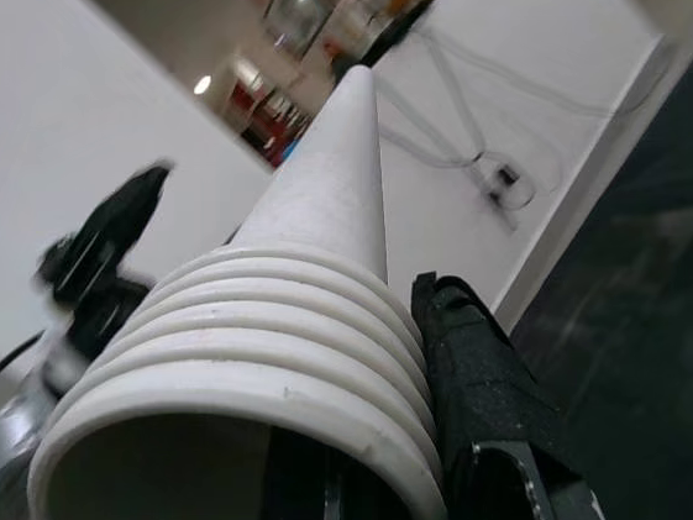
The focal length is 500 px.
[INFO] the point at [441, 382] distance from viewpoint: 6.7 centimetres.
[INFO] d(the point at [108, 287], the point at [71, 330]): 3.2 centimetres.
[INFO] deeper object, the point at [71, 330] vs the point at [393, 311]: The point at [71, 330].
